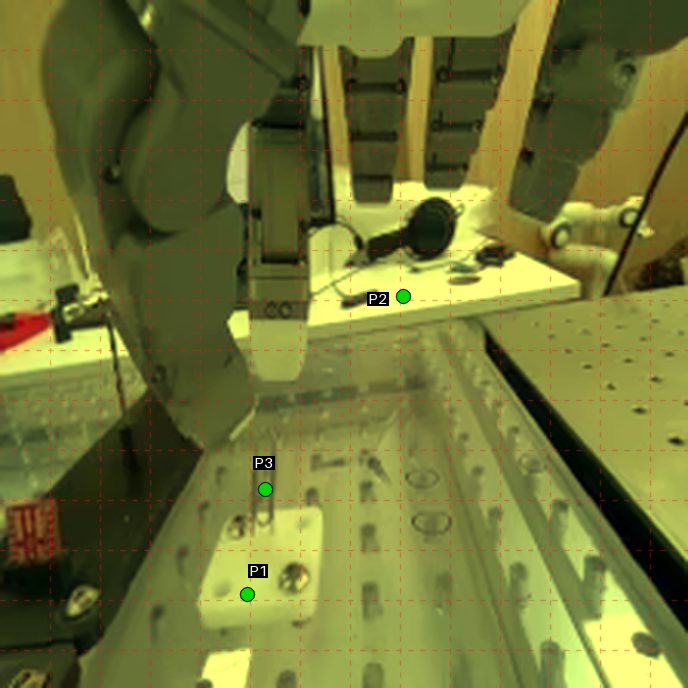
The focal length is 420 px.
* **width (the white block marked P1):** 4.0 centimeters
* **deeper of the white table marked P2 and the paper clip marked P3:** the white table
